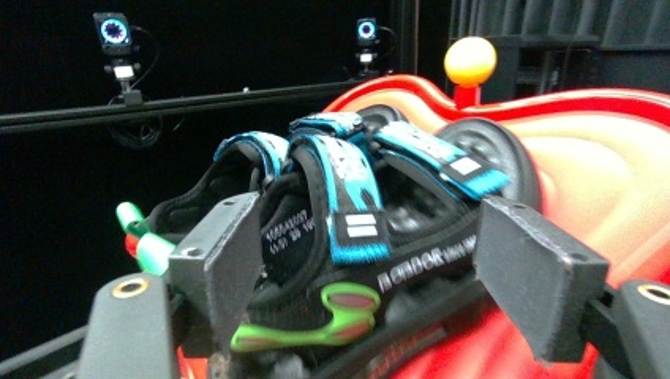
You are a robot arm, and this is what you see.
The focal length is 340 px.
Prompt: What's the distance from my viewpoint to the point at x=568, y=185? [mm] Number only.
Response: 182

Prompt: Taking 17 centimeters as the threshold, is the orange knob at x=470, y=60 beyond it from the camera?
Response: Yes.

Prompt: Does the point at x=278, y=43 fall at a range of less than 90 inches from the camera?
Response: Yes.

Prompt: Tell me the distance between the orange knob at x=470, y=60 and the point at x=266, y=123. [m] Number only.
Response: 1.06

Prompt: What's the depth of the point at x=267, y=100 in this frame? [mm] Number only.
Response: 1161

